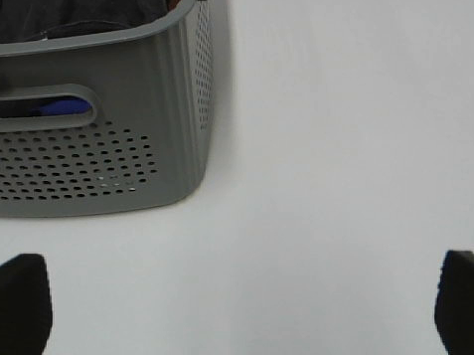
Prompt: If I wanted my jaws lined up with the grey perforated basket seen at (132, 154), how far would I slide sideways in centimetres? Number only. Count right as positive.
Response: -8.2

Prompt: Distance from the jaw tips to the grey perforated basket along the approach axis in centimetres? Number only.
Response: 25.0

